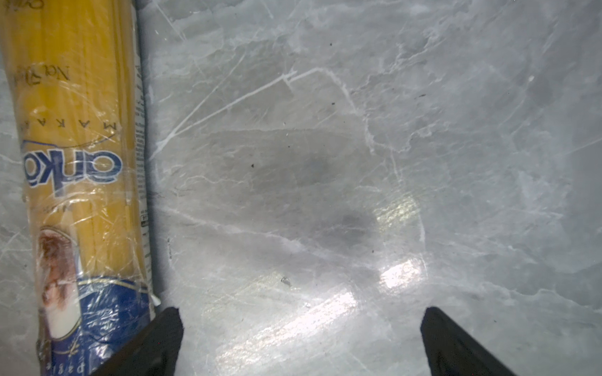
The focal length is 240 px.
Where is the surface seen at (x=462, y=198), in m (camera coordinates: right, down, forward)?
(0.098, 0.006, 0.143)

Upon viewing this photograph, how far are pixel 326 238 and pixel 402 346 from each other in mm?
81

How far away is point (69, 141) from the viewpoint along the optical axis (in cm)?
12.5

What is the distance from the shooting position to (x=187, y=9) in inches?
5.80

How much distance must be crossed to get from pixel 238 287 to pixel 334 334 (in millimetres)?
69

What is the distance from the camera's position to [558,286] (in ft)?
0.469

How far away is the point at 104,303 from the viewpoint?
13.3 centimetres

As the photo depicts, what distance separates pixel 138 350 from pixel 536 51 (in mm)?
229

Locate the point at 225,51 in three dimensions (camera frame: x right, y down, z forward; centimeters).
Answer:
(-4.7, -8.0, 14.7)

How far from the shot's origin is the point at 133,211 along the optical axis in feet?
0.464

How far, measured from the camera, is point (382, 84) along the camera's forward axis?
0.466 feet

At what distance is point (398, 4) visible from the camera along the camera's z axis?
0.454 ft

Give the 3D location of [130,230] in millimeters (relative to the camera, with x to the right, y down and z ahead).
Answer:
(-100, 23, 141)

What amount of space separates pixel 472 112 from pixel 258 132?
12.9cm

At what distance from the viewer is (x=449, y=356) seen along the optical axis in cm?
7.9

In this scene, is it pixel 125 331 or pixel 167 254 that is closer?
pixel 125 331

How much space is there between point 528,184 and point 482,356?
120mm

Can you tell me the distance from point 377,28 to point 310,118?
6.4 cm

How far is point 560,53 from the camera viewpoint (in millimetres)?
134
